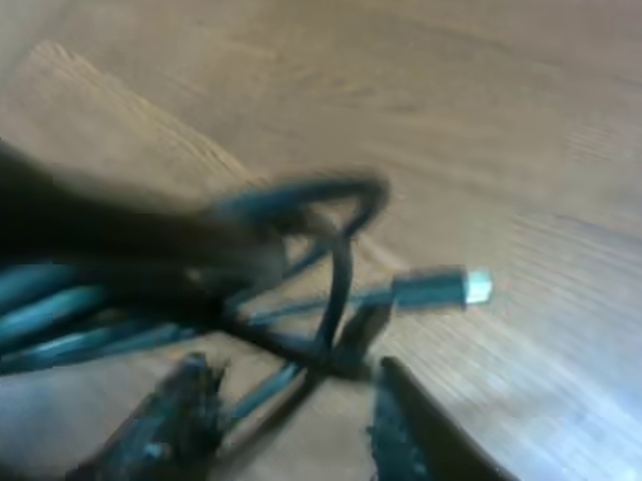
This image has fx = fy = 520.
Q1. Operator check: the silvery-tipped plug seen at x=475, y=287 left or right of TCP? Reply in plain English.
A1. The silvery-tipped plug seen at x=475, y=287 lies to the gripper's right.

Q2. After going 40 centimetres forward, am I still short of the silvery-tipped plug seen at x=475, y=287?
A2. No.

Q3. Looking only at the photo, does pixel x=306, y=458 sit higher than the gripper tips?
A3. No.

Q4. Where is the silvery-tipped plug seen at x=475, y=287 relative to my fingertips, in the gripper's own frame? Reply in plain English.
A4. The fingertips will meet the silvery-tipped plug seen at x=475, y=287 after a gripper-frame move of 11.5 centimetres right, 13.3 centimetres down and 22.1 centimetres forward.

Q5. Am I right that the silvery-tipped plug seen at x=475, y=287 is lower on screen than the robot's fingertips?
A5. No.

